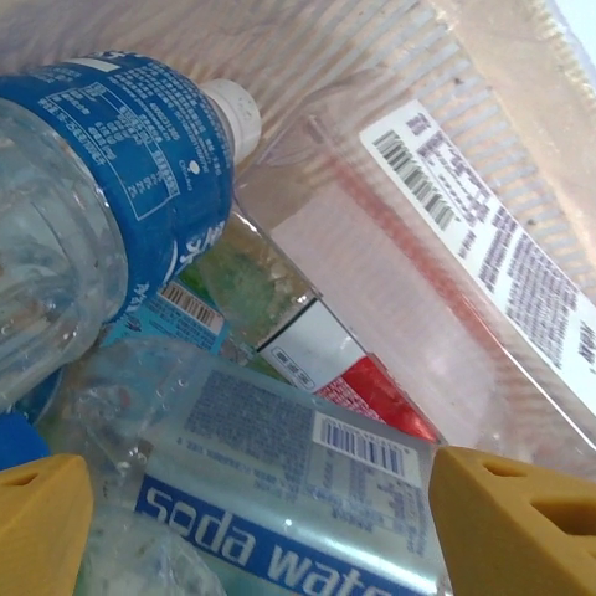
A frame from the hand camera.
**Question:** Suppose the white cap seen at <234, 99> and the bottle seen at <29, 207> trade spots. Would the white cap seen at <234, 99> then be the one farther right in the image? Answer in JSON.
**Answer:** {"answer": "no"}

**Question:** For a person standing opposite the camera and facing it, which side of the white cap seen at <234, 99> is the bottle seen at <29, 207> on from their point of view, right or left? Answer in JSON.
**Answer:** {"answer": "right"}

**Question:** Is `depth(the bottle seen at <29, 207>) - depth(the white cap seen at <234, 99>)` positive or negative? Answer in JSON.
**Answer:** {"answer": "negative"}

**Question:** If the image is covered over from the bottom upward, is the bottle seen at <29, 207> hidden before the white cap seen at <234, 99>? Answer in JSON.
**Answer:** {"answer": "yes"}

